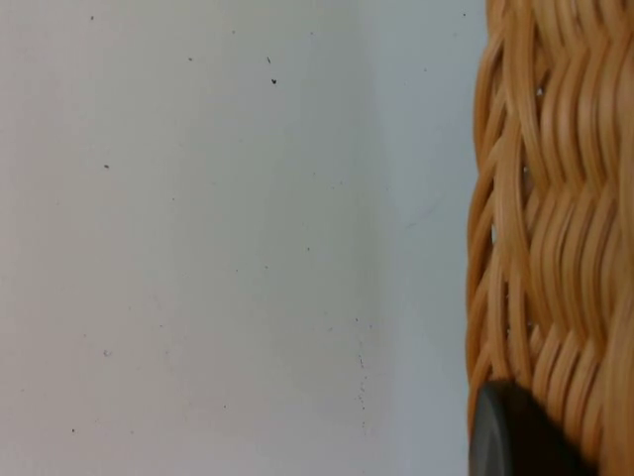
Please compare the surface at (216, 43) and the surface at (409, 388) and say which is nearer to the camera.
the surface at (216, 43)
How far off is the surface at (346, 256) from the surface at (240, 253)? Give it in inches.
2.5 inches
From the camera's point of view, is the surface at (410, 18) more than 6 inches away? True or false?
true
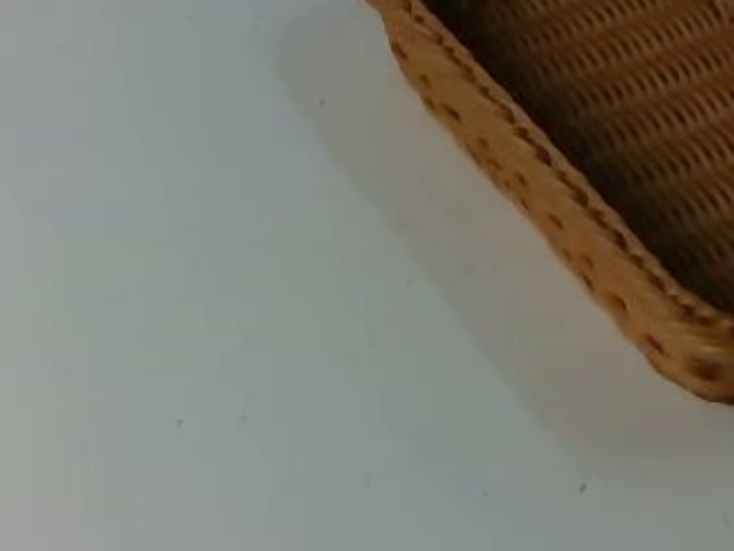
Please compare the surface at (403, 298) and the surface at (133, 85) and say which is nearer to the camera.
the surface at (403, 298)
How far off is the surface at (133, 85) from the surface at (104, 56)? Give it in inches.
1.1 inches
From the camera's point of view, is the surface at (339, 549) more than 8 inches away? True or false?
true
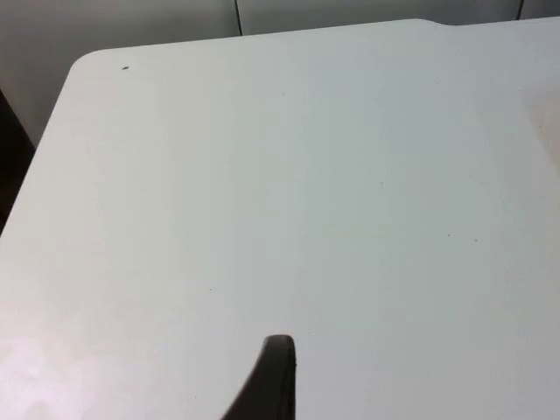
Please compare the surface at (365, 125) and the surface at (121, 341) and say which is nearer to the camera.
the surface at (121, 341)
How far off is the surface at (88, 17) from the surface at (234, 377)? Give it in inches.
24.3 inches
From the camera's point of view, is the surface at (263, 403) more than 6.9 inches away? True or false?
false
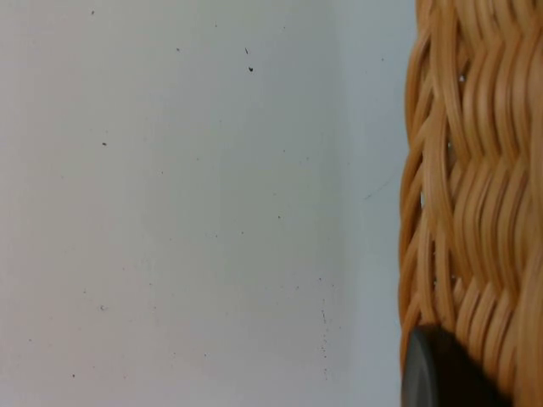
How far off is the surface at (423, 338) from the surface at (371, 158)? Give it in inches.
10.1 inches
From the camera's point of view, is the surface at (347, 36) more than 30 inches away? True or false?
false
